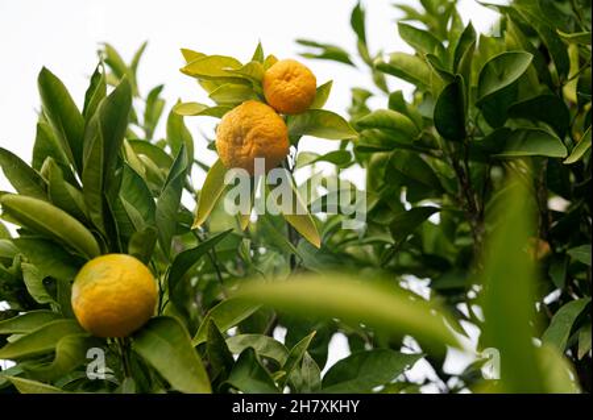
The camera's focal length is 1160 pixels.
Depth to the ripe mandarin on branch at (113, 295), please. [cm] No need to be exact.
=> 76
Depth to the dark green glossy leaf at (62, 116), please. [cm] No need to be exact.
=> 85
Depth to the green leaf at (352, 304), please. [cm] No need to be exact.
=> 47
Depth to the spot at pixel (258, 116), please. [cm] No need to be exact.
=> 89
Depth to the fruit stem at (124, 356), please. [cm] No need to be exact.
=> 82
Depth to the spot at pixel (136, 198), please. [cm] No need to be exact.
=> 92
